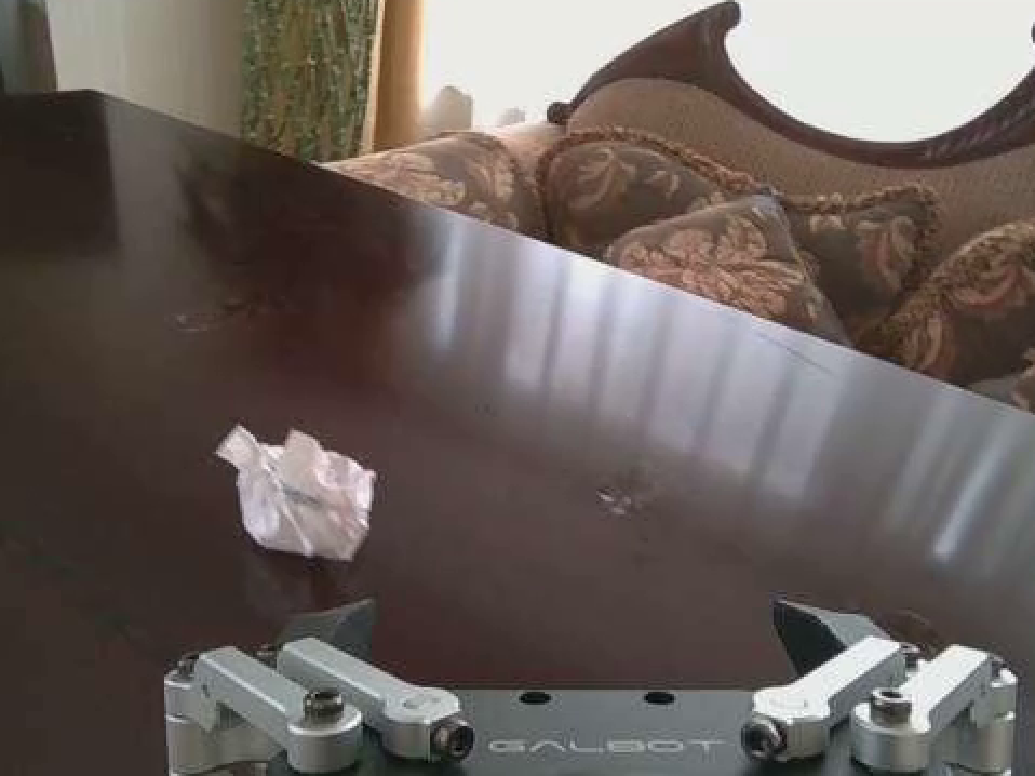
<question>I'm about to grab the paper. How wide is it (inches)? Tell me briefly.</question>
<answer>About 1.7 inches.</answer>
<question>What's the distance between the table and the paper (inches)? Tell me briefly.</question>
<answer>~7.1 inches</answer>
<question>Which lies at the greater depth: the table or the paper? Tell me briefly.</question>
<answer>The table is the more distant one.</answer>
